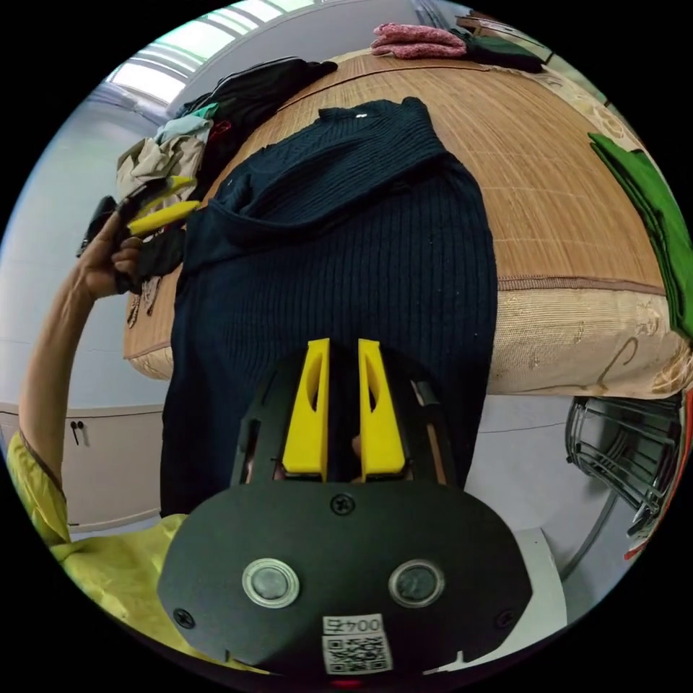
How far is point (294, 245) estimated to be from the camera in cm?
28.4

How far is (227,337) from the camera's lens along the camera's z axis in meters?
0.34

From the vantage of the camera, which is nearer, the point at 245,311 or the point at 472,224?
the point at 472,224

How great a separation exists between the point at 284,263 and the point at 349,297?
0.13 metres

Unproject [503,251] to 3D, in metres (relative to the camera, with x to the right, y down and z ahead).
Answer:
(0.184, -0.113, 0.171)

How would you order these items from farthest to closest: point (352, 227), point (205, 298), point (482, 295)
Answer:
1. point (205, 298)
2. point (352, 227)
3. point (482, 295)

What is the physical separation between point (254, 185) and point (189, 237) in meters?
0.29

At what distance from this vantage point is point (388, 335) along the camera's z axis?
0.737 ft

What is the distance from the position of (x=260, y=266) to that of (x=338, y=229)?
5.77 inches

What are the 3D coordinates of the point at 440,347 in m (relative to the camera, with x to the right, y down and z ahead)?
(0.104, -0.003, 0.199)

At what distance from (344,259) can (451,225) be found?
0.14 metres

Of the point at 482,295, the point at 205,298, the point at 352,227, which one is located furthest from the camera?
the point at 205,298

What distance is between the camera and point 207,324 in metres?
0.38

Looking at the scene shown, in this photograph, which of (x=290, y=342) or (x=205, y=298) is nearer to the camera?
(x=290, y=342)

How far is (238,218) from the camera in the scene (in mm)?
252

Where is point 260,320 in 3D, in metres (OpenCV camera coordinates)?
(-0.129, -0.046, 0.299)

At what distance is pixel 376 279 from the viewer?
9.13 inches

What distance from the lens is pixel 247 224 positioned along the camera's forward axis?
0.26 meters

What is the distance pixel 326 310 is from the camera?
10.01 inches

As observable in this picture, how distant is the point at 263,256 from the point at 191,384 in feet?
1.12

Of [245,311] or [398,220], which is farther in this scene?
[245,311]

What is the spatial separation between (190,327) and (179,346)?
80 mm

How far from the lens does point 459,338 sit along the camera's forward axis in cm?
19.1
